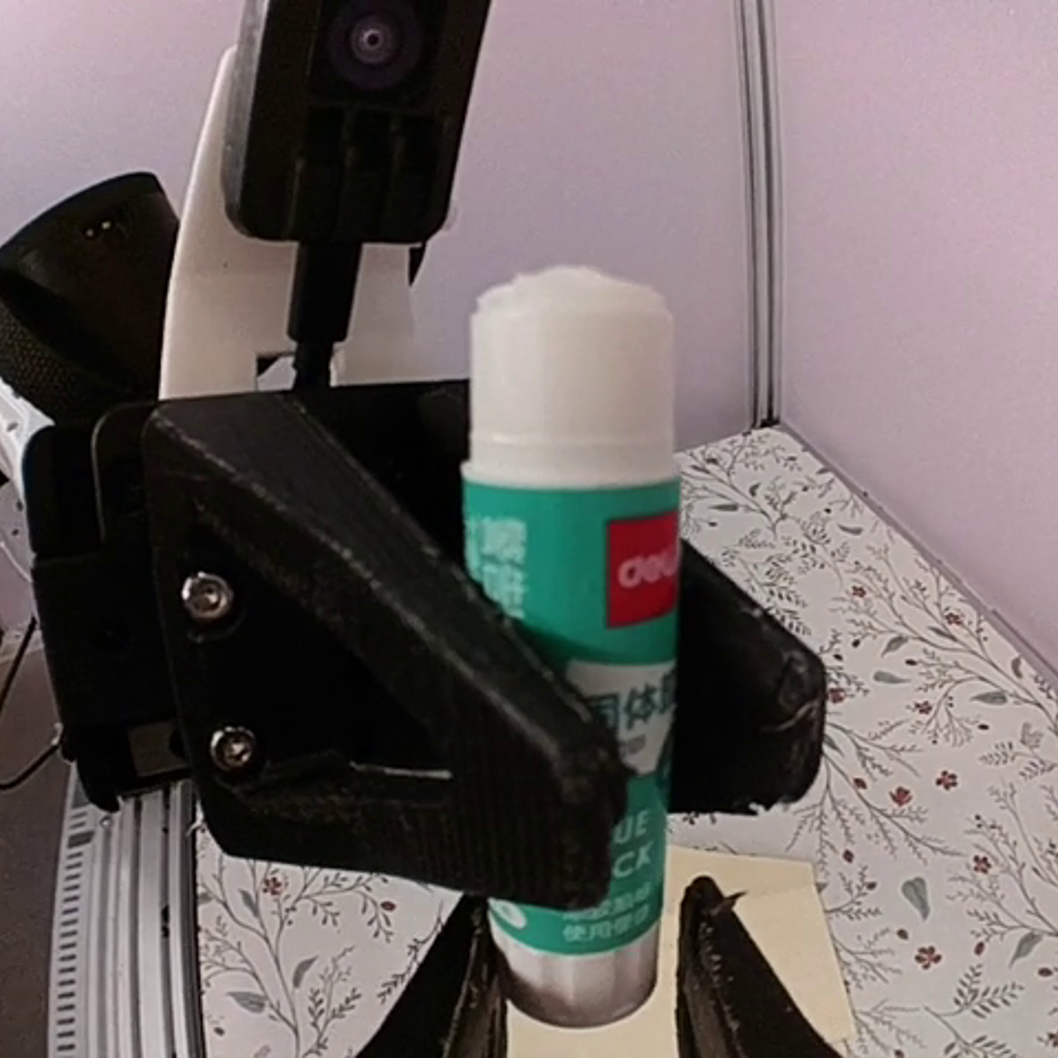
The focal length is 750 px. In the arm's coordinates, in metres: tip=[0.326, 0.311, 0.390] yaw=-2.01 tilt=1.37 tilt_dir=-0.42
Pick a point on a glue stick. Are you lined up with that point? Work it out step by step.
Glue stick: pixel (571, 472)
Where the gripper would land, going straight down: (587, 909)
Error right in the picture ≈ 0.006 m, ignoring height (the point only appears left of the landing spot because of the viewpoint)
Error up in the picture ≈ 0.004 m
Picture right, in the arm's axes = (cos(yaw), sin(yaw)) = (cos(-2.01), sin(-2.01)) = (-0.425, -0.905)
Picture up, in the arm's axes = (-sin(yaw), cos(yaw)) = (0.905, -0.425)
Move = error right × picture right + error up × picture up = 0.006 × (-0.425, -0.905) + 0.004 × (0.905, -0.425) = (0.001, -0.007) m
New position = tip + move = (0.326, 0.311) + (0.001, -0.007) = (0.327, 0.304) m
Length of the move = √(0.001² + (-0.007)²) = 0.007 m
Lined up (within 0.02 m)? 0.007 < 0.02, so yes
